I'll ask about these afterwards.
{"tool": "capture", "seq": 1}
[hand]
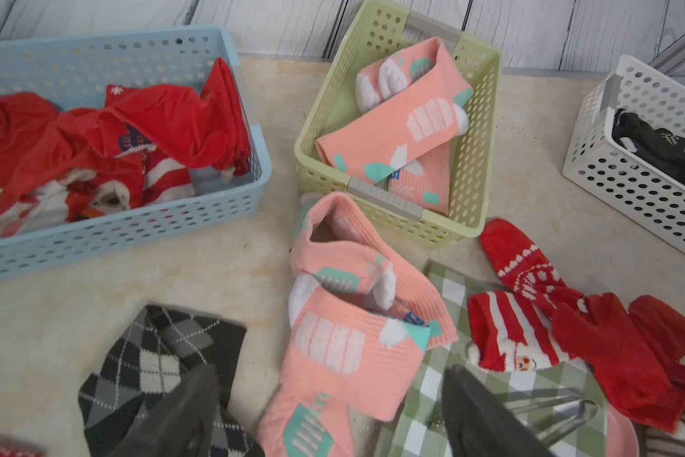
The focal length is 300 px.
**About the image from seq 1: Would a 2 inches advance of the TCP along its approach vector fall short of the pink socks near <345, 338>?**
yes

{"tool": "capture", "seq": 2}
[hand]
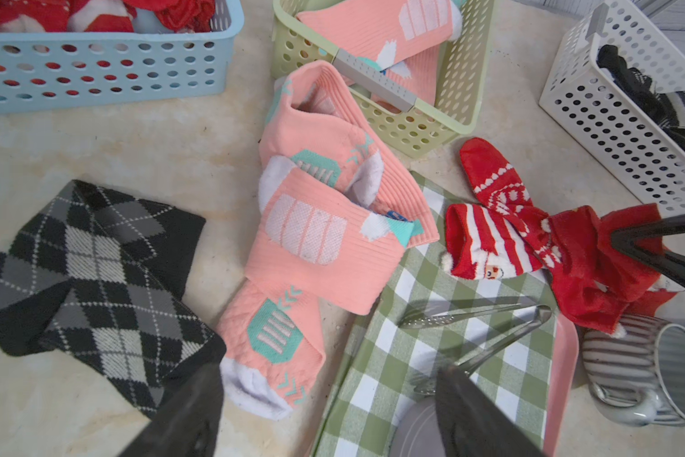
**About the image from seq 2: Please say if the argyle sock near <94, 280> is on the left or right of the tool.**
Left for the argyle sock near <94, 280>.

